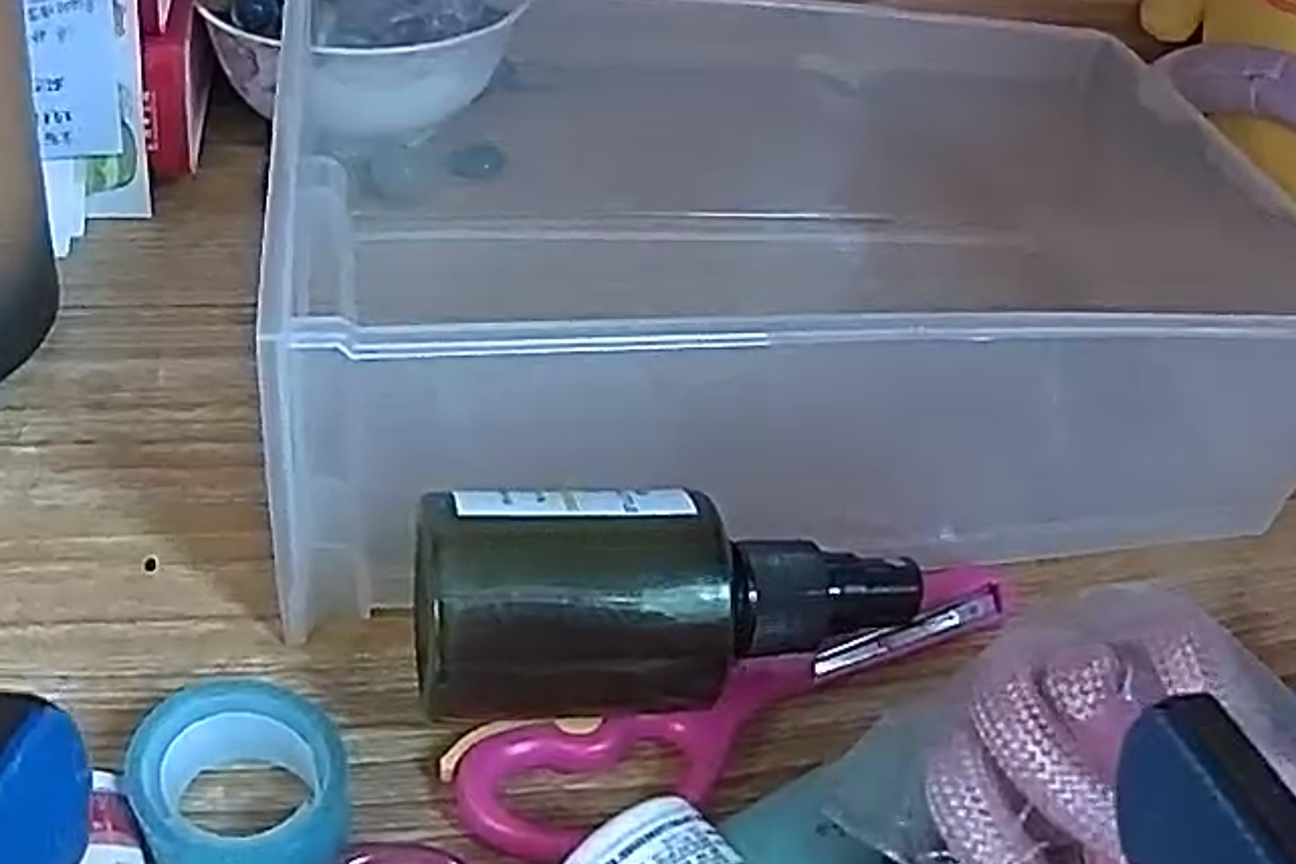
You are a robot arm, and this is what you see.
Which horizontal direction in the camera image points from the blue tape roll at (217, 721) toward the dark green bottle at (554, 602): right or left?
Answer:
right
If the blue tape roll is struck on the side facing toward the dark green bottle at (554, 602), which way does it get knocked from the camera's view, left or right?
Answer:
left
